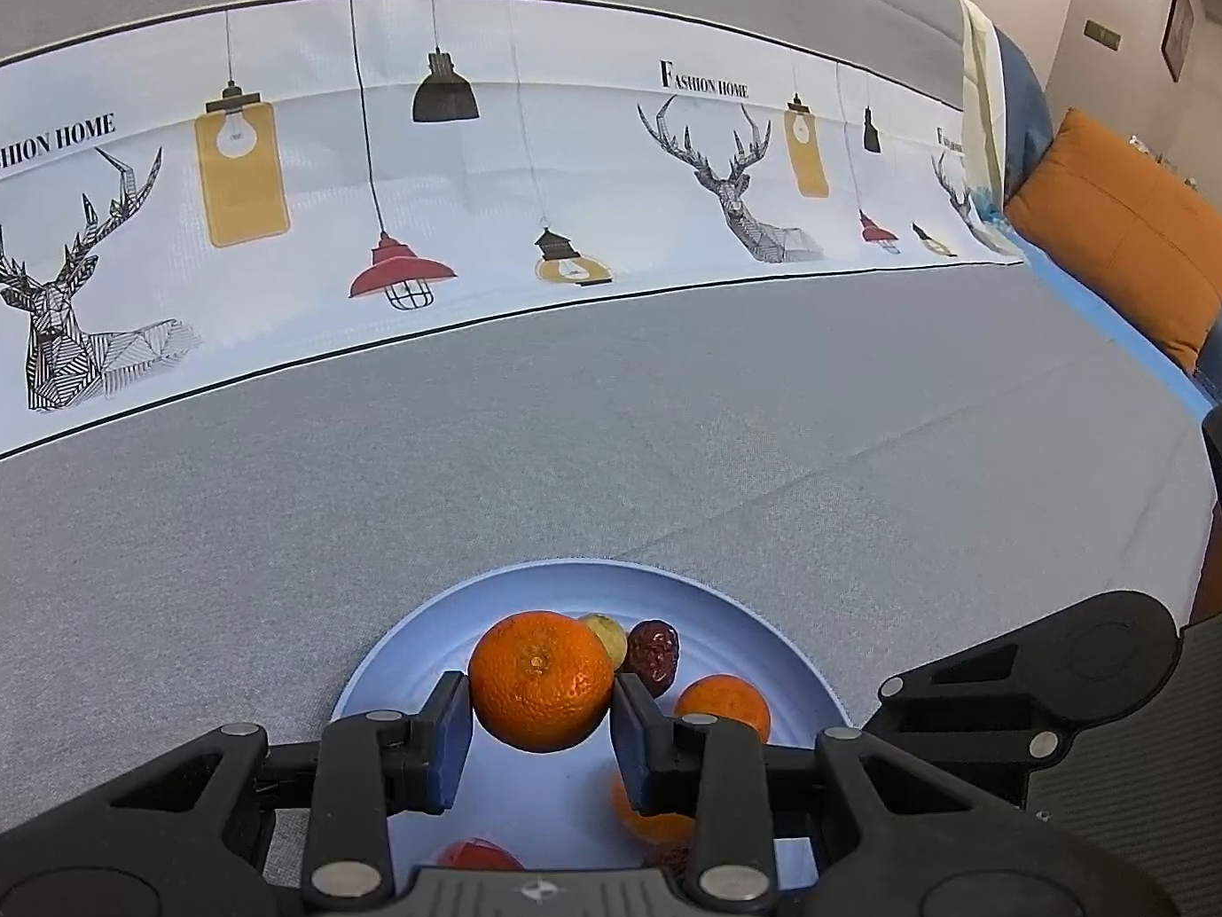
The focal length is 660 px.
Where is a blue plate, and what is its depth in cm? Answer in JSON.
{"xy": [546, 810], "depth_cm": 22.4}
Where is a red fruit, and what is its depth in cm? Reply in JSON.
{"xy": [467, 853], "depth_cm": 18.5}
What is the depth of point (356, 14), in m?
0.383
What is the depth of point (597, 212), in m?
0.534
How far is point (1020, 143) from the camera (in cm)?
94.7
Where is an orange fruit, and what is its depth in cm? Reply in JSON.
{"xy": [542, 673], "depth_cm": 14.9}
